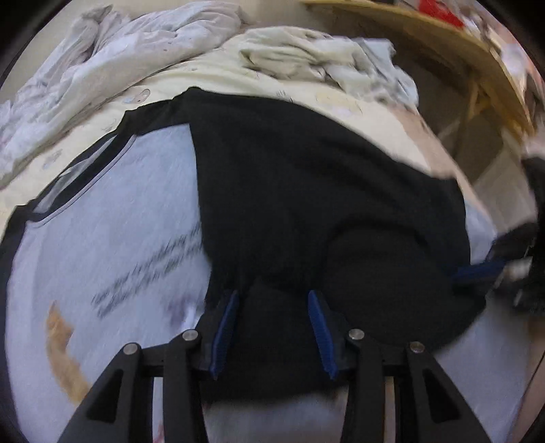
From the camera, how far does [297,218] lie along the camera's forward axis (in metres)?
0.12

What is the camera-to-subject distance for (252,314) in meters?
0.10

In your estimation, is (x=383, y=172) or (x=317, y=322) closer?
(x=317, y=322)

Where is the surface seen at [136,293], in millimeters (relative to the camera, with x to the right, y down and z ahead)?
(-75, 32, 94)

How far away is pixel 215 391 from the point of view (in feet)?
0.24

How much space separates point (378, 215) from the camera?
4.70 inches

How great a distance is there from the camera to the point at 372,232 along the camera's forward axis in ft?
0.38

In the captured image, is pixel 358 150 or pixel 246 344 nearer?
pixel 246 344

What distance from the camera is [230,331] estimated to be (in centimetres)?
8.5

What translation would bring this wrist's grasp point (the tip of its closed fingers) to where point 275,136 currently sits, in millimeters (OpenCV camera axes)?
(2, -106, 8)

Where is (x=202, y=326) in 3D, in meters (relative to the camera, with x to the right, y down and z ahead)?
(-0.028, 0.036, 0.075)

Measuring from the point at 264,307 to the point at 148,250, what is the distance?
2.88 inches

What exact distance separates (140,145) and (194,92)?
86 mm

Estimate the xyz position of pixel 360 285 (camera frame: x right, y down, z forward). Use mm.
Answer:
(47, 26, 103)

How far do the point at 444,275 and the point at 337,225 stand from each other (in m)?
0.09

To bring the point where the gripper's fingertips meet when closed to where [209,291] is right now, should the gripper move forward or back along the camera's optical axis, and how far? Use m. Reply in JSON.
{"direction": "back", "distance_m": 0.029}

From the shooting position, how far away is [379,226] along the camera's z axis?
0.12 m

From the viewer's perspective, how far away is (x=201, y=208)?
0.12 metres

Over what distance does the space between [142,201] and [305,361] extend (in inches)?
5.23

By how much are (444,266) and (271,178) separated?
0.436 ft

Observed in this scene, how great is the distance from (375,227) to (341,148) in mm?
63

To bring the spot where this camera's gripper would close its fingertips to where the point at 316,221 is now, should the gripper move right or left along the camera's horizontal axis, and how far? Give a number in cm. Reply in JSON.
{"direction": "right", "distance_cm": 2.5}

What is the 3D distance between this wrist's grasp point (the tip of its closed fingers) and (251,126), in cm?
11.9

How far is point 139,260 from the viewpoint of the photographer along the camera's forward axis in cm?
10.3
